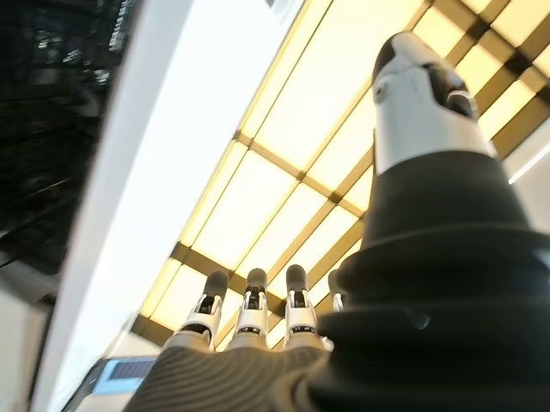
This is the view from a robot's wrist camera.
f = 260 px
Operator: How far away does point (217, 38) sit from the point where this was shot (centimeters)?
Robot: approx. 33.8 cm
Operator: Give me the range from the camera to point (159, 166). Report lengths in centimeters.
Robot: approx. 40.5 cm
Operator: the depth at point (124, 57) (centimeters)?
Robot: approx. 27.6 cm
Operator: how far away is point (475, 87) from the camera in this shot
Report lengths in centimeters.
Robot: approx. 77.6 cm
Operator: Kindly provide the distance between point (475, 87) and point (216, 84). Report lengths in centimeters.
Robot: approx. 78.7 cm
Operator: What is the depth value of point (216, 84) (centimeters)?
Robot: approx. 43.4 cm
